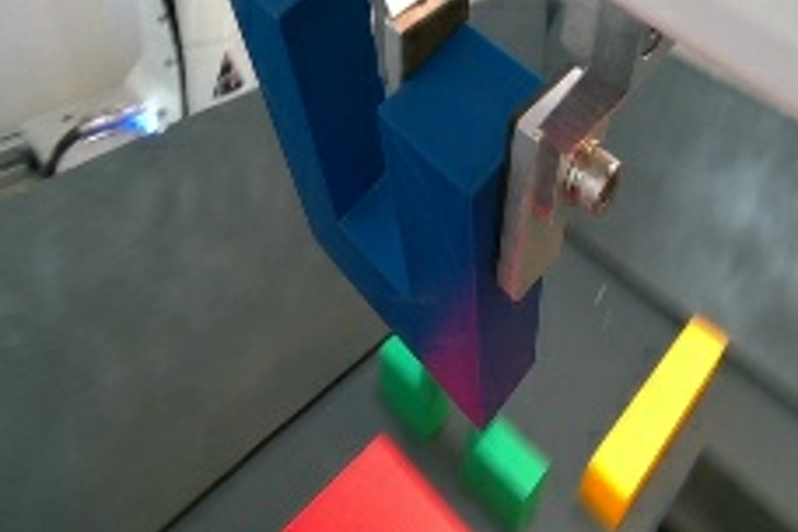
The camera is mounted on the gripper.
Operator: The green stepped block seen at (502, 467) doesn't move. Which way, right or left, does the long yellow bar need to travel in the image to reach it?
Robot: left
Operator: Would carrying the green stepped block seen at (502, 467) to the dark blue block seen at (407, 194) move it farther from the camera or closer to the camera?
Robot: closer
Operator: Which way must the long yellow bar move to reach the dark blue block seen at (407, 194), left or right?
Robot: left
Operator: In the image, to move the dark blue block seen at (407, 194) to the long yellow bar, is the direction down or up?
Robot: down
